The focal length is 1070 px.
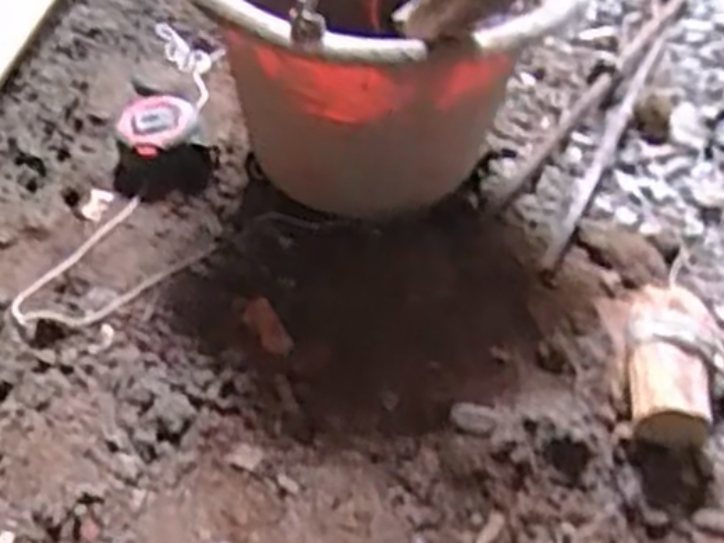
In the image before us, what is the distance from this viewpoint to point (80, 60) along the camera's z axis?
77.9 cm

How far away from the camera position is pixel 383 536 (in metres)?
0.536

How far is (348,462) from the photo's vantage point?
1.848 feet

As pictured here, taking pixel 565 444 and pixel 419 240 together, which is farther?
pixel 419 240

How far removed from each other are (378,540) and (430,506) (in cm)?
3.5

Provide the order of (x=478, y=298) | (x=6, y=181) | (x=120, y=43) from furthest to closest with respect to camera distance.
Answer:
(x=120, y=43), (x=6, y=181), (x=478, y=298)

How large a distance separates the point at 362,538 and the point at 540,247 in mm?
229

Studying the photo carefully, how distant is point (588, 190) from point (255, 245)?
8.82 inches

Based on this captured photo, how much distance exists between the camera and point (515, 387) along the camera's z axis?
59.4 centimetres

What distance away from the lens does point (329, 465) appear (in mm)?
563

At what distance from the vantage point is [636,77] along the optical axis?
797 millimetres

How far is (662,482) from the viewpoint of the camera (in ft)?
1.872

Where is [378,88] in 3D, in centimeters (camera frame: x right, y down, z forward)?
(0.8, -9.6, 55.9)

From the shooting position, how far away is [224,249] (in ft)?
2.173

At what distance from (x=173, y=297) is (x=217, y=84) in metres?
0.210

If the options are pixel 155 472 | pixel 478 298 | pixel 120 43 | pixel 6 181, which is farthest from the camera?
pixel 120 43

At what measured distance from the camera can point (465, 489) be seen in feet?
1.827

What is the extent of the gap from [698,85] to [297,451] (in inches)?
16.63

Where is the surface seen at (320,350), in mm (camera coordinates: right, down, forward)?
(-23, 44, 606)

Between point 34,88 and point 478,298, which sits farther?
point 34,88

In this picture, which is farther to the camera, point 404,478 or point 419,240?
point 419,240

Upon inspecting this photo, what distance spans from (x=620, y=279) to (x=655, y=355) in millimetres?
95

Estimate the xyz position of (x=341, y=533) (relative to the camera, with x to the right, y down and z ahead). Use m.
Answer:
(-0.010, 0.131, 0.538)
